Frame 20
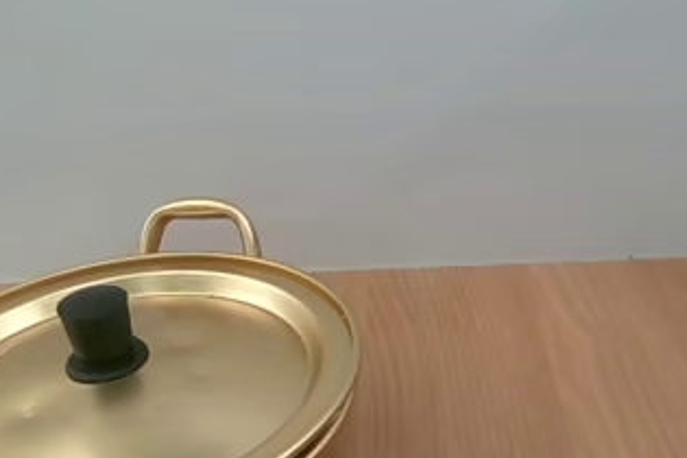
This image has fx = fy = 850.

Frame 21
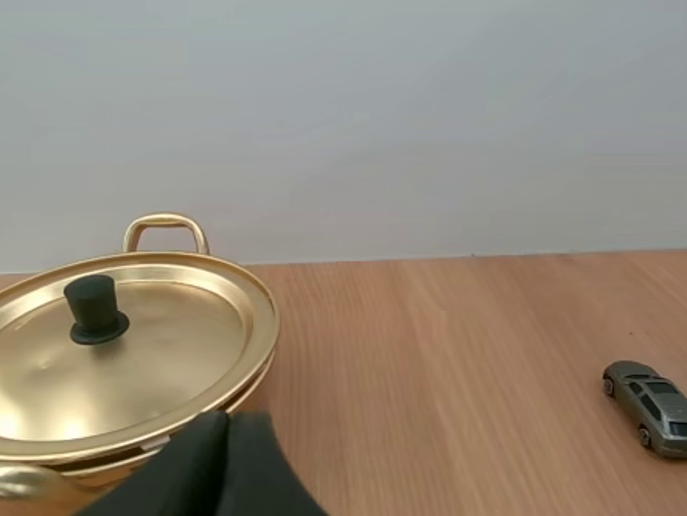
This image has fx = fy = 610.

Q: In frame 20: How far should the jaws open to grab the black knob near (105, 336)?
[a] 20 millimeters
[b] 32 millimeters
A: [a]
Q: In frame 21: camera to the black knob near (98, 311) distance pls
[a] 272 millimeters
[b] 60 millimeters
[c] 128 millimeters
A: [a]
